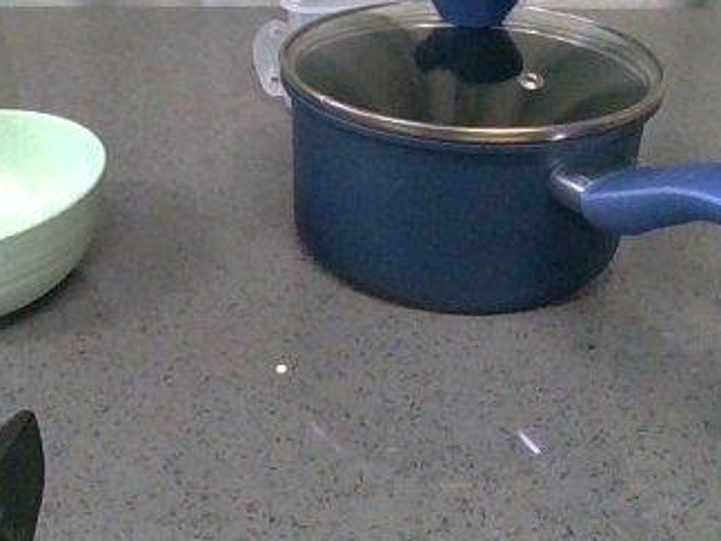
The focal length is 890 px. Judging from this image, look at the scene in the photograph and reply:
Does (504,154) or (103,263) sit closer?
(504,154)

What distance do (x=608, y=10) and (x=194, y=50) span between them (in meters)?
0.37

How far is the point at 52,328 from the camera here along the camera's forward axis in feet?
1.23

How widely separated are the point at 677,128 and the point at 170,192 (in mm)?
322

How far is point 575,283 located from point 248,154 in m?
0.22

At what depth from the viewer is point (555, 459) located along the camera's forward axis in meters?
0.32

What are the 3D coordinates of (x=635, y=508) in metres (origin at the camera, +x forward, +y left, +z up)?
(0.301, -0.091, -0.079)

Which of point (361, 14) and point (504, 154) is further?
point (361, 14)

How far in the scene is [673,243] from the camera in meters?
0.44

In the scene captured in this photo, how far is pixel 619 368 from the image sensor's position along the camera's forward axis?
1.192 ft

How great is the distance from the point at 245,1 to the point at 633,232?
536mm

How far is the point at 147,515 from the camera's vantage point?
29.1 centimetres

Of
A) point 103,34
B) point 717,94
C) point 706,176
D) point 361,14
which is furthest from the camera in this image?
point 103,34

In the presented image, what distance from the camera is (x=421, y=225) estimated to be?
1.196 ft

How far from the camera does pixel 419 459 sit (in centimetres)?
31.7

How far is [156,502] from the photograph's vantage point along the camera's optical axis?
0.30 meters

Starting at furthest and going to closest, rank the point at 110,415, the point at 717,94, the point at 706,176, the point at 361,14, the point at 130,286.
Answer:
the point at 717,94 > the point at 361,14 > the point at 130,286 > the point at 110,415 > the point at 706,176

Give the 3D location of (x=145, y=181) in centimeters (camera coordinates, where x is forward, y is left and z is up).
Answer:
(48.8, 12.0, 5.0)

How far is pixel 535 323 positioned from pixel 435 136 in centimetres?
10.0

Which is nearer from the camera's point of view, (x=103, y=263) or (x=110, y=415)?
(x=110, y=415)

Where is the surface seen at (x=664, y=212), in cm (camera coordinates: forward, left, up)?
(30.8, -10.4, 2.0)

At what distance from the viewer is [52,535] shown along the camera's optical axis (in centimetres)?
28.3

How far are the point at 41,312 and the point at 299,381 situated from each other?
4.82 inches
